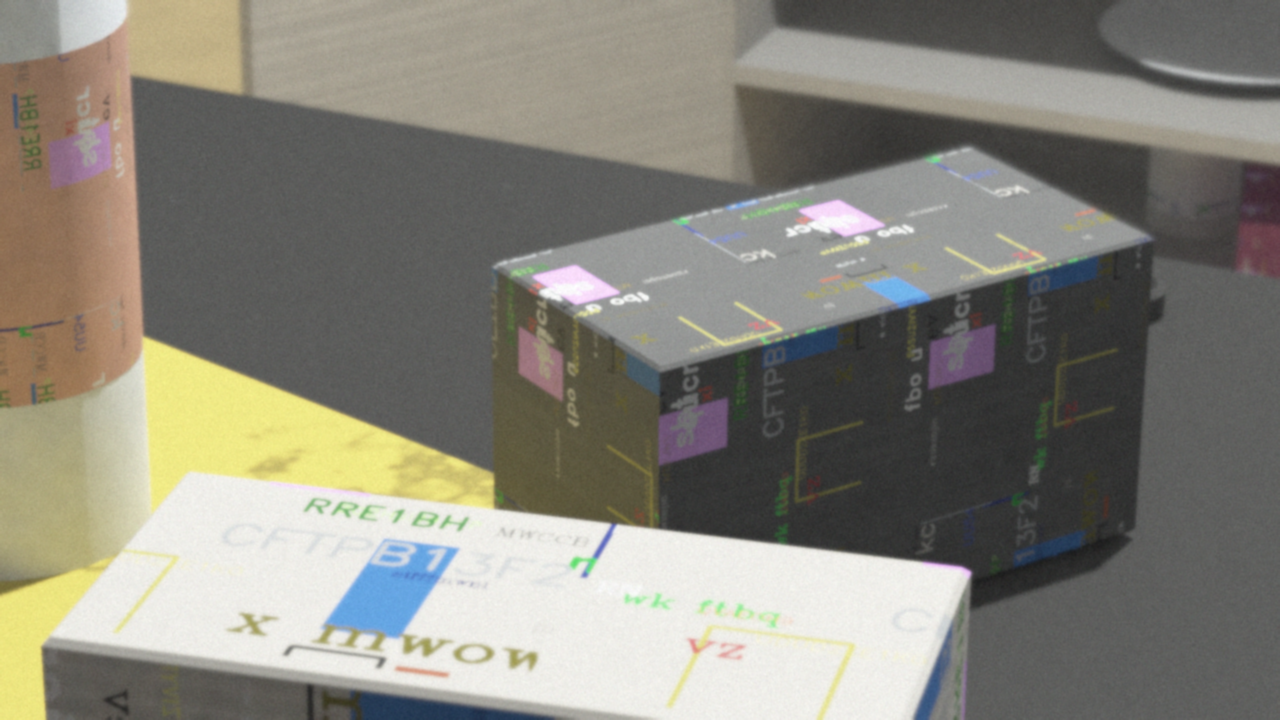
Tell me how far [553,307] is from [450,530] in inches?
14.98

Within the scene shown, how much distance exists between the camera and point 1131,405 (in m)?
0.827

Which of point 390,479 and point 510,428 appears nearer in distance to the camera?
point 510,428

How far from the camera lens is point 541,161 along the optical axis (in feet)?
3.427

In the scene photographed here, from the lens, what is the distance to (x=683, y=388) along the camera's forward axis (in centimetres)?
75.6

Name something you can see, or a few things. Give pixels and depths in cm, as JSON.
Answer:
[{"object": "box", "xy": [837, 370], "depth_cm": 77.6}]

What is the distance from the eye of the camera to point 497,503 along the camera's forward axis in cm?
81.9

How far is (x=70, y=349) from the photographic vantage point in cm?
80.2

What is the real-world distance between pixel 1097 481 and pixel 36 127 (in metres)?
0.236

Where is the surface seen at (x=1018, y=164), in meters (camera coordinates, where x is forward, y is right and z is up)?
(2.780, 0.271, 0.140)

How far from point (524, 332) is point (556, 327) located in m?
0.013

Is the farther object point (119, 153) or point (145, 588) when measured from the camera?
point (119, 153)

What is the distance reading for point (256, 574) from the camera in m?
0.392

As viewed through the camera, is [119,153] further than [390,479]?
No

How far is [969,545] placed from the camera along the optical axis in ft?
2.673

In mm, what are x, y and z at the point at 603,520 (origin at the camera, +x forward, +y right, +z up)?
(782, -7, -32)

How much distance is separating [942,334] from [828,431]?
0.032 metres

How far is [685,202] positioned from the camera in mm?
1018
